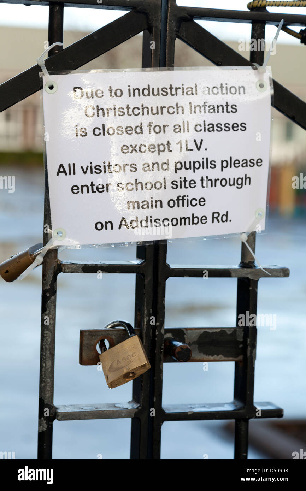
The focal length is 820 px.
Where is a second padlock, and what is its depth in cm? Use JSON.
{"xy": [123, 358], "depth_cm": 105.5}
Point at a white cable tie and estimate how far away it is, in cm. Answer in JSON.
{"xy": [245, 237], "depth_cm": 112.8}
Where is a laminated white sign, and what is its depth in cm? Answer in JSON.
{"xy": [157, 153], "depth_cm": 107.9}
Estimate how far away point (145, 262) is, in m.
1.098
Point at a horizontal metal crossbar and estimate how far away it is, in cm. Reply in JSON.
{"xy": [174, 269], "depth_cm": 110.3}
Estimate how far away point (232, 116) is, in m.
1.100
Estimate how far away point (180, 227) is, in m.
1.096
